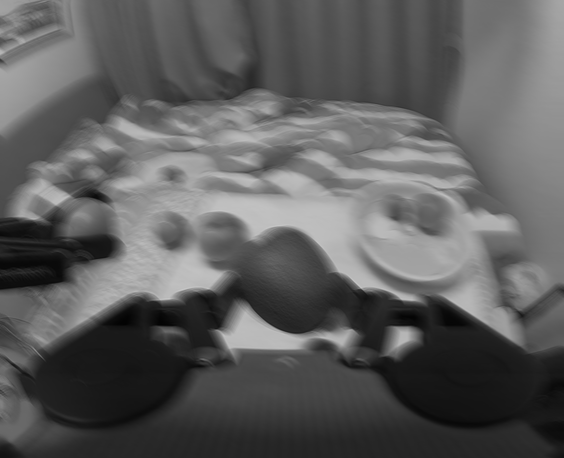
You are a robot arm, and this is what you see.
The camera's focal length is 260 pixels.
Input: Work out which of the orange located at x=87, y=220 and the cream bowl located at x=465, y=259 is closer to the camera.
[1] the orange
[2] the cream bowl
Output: 1
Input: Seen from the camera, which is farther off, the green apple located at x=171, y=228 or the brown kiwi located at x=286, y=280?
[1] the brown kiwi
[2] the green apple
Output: 2
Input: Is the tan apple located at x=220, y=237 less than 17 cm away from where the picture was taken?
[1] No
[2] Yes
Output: 1
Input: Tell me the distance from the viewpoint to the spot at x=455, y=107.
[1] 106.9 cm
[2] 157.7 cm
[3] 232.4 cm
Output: 1
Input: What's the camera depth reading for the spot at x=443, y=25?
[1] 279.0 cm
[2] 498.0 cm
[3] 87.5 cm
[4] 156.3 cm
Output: 3
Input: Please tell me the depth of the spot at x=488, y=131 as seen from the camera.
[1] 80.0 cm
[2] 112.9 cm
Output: 1
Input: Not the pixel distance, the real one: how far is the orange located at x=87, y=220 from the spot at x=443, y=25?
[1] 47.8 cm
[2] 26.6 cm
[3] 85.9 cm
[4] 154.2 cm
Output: 4
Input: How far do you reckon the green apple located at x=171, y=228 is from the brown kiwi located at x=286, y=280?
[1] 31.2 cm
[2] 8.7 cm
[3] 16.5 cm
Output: 1
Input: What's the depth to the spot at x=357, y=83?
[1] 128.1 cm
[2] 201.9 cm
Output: 1
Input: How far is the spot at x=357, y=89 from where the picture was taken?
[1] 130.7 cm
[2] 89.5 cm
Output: 1
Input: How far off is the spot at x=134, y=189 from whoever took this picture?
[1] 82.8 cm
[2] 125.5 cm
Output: 1
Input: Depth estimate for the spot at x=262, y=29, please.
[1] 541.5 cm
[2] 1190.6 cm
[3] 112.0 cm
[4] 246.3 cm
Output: 3
